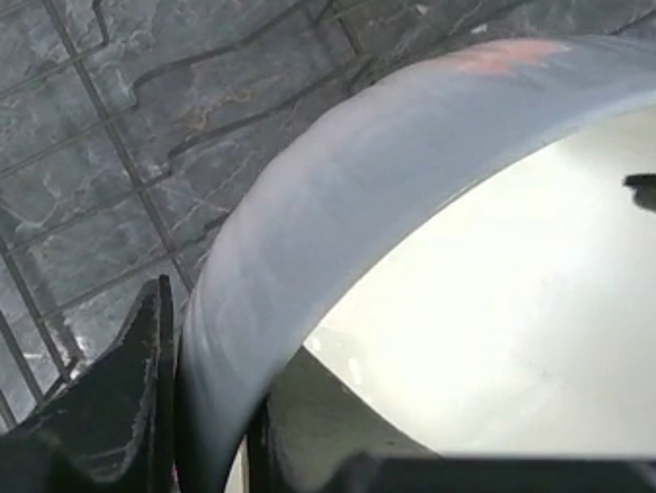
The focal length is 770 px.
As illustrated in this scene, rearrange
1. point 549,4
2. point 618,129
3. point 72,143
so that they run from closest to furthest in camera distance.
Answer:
point 618,129, point 72,143, point 549,4

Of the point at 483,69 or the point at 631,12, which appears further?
the point at 631,12

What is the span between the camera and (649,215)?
0.535ft

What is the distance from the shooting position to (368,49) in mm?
349

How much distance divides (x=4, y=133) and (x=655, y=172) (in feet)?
0.867

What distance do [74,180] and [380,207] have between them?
0.860ft

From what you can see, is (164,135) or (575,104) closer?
(575,104)

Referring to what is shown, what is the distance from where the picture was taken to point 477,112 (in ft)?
0.316

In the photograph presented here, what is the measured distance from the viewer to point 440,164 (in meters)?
0.092

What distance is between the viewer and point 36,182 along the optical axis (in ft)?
1.056

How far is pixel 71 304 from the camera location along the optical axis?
326 millimetres

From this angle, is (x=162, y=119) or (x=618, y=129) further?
(x=162, y=119)

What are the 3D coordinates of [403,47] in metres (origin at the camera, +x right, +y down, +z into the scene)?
(0.034, -0.091, 0.352)

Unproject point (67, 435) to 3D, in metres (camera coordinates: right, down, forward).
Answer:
(-0.027, 0.019, 0.076)

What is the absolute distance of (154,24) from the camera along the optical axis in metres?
0.330

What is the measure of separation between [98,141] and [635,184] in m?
0.236

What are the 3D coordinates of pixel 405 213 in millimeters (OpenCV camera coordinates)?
(9, -4, 89)

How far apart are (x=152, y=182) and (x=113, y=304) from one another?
0.057 meters

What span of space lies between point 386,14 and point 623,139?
21.9 centimetres

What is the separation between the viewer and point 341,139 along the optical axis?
0.105 meters

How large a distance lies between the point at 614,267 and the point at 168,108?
0.718ft

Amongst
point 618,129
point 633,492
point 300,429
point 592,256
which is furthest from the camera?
point 592,256

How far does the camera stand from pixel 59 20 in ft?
1.046
